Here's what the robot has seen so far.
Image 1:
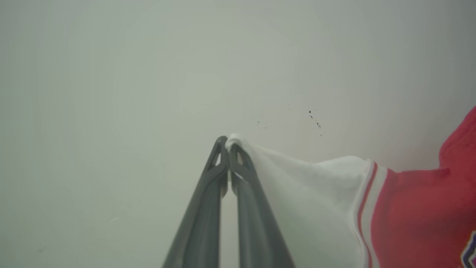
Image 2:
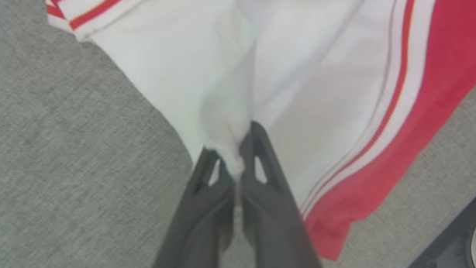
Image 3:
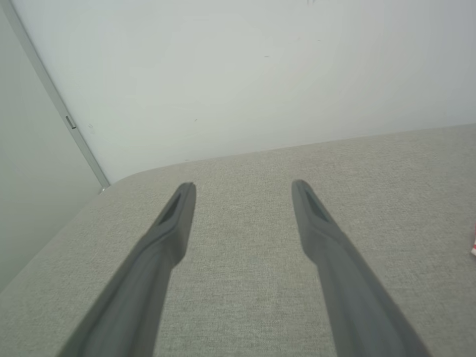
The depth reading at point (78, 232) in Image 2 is 181 mm.
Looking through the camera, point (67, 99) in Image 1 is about 322 mm away.
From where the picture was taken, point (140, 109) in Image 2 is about 174 mm away.
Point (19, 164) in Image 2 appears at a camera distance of 177 mm.
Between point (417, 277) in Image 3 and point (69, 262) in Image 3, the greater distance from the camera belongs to point (69, 262) in Image 3.
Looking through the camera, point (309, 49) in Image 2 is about 155 mm away.
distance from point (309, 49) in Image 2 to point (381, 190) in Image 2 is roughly 81 mm
